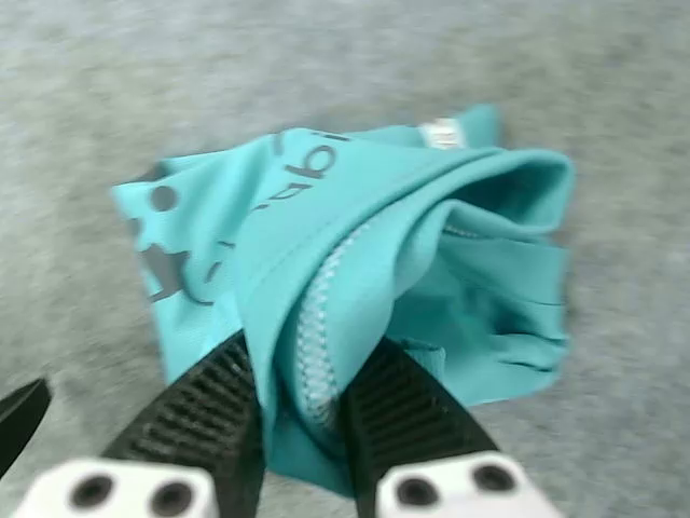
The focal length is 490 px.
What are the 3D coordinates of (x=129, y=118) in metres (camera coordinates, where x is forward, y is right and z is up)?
(0.205, -0.087, 0.056)

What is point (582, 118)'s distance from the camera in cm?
18.2

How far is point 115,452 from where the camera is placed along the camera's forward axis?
0.264 ft

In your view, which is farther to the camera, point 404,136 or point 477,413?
point 477,413

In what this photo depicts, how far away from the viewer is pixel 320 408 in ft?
0.36

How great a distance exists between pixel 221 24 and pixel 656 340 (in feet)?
0.69

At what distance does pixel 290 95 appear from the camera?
19.5cm

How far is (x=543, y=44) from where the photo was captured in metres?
0.18

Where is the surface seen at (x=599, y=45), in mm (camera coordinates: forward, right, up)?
(178, 94, 75)

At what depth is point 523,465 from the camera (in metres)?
0.20

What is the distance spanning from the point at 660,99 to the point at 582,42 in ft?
0.11

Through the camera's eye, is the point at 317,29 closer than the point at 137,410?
Yes

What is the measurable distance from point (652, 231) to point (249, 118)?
0.16 m

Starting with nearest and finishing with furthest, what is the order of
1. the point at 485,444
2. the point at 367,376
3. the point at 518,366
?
the point at 485,444 → the point at 367,376 → the point at 518,366

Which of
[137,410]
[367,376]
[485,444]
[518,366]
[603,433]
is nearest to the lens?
[485,444]

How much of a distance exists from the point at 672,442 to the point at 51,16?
0.31 m

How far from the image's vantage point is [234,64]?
196 millimetres

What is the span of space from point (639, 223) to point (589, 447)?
0.09 m

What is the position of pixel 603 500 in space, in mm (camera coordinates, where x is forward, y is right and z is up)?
(201, 108, -101)

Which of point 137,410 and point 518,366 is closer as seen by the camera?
point 518,366

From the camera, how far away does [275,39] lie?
0.19m

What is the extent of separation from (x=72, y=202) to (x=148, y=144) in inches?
1.71

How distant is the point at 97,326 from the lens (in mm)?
219
